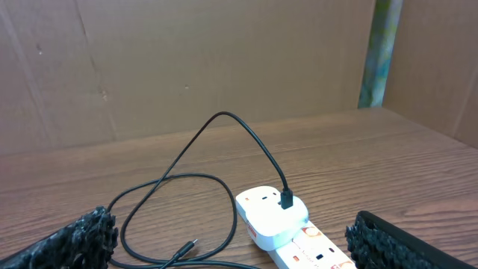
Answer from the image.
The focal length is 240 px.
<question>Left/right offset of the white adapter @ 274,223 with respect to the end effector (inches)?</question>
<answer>1.6 in to the right.</answer>
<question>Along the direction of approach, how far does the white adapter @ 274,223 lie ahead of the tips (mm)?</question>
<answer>The white adapter @ 274,223: 128 mm.</answer>
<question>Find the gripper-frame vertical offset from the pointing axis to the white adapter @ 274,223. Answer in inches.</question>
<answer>It's 5.1 in down in the gripper's frame.</answer>
